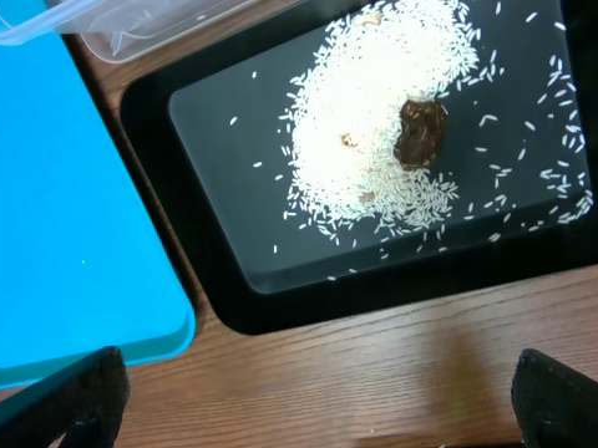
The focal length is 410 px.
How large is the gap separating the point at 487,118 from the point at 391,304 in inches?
5.36

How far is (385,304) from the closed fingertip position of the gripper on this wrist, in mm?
196

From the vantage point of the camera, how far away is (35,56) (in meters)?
0.295

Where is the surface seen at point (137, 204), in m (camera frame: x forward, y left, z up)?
(0.312, 0.122, 0.015)

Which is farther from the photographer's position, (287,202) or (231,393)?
(231,393)

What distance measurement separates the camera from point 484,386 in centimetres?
30.8

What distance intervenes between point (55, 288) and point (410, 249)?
31.5 cm

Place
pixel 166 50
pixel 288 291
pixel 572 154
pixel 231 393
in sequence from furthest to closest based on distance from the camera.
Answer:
pixel 231 393 → pixel 288 291 → pixel 166 50 → pixel 572 154

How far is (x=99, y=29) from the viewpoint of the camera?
24.0 cm

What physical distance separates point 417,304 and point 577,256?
4.25 inches

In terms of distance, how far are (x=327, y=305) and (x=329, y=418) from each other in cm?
12.6

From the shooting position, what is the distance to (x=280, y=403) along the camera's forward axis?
0.364 metres

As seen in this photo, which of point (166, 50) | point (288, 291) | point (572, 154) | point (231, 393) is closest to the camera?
point (572, 154)

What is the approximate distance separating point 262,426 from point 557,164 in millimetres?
329

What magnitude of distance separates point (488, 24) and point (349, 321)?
8.74 inches

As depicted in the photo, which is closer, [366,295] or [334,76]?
[334,76]

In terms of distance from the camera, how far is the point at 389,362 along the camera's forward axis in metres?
0.320

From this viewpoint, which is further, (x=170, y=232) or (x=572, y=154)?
(x=170, y=232)

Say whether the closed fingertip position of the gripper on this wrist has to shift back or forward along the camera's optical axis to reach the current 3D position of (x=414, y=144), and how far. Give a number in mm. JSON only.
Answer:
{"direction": "forward", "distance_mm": 139}

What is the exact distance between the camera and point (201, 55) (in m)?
0.262

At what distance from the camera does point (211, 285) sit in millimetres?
303

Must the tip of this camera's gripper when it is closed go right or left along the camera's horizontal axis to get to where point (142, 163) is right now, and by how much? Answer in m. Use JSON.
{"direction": "left", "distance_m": 0.107}

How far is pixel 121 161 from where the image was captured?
0.299 m

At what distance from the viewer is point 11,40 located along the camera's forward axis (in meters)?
0.183

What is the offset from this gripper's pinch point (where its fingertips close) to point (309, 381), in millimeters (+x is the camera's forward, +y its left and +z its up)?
(252, -5, -101)

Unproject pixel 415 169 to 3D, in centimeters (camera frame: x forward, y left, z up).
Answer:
(25.8, -7.5, 3.5)

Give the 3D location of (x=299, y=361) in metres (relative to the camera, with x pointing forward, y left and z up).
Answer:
(0.341, -0.001, -0.116)
